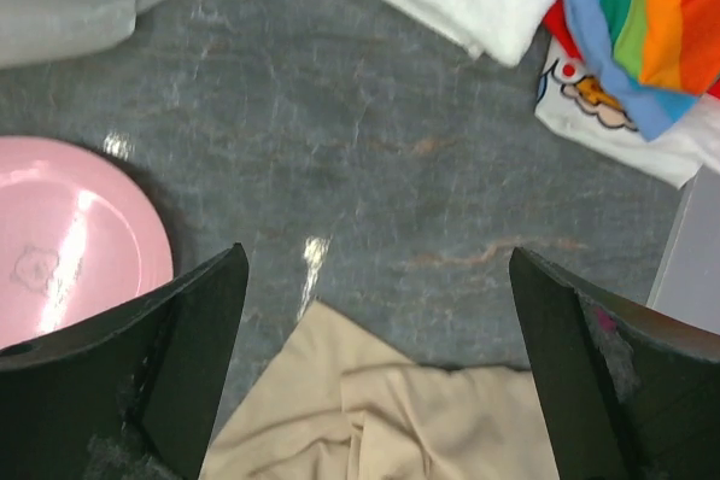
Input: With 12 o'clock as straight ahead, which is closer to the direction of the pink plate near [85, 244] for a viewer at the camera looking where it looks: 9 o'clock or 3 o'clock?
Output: 9 o'clock
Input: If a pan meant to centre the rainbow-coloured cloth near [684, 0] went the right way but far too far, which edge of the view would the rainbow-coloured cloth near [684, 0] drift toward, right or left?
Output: left
